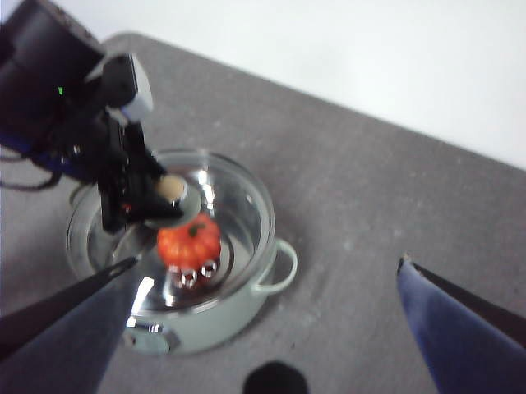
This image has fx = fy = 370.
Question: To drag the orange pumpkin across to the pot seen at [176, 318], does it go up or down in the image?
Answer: down

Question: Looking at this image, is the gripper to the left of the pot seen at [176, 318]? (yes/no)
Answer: no

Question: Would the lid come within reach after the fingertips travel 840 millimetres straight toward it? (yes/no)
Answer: yes

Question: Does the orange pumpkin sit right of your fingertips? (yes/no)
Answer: no

